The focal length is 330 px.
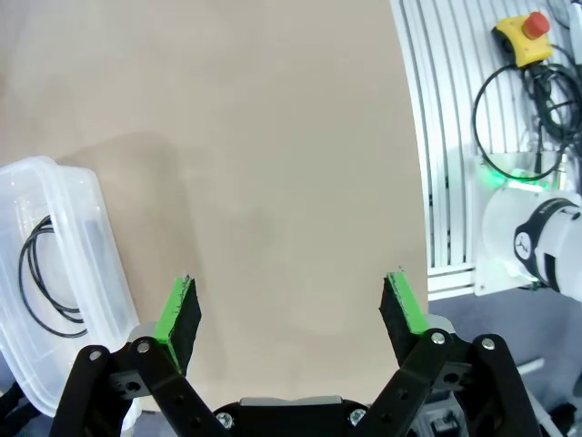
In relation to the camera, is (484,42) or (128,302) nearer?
(128,302)

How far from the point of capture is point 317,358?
0.398m

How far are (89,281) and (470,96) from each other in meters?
0.584

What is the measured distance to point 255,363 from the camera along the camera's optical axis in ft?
1.328

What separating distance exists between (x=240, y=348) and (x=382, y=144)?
30.1cm

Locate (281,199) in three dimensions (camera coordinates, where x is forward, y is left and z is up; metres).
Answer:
(0.357, 0.010, 0.026)

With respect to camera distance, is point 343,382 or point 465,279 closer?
point 343,382

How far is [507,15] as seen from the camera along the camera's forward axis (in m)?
0.410

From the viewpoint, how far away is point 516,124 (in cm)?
45.3

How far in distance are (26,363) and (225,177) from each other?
401mm

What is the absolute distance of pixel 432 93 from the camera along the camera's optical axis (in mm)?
455

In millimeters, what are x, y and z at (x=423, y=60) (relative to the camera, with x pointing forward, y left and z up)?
(444, -207, 255)

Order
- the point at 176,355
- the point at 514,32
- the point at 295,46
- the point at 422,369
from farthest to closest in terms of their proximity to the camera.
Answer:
the point at 514,32, the point at 295,46, the point at 176,355, the point at 422,369

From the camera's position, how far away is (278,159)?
1.143ft

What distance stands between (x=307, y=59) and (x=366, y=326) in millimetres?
316

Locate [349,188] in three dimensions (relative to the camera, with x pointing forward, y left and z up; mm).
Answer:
(351, -64, 37)

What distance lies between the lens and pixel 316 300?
381 millimetres

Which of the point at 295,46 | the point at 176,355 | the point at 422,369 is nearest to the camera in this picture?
the point at 422,369

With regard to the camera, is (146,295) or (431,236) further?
(431,236)

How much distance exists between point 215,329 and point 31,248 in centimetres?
29.8

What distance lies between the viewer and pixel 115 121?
346mm

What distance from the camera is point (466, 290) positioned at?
20.52 inches

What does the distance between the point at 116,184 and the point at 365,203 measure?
11.61 inches
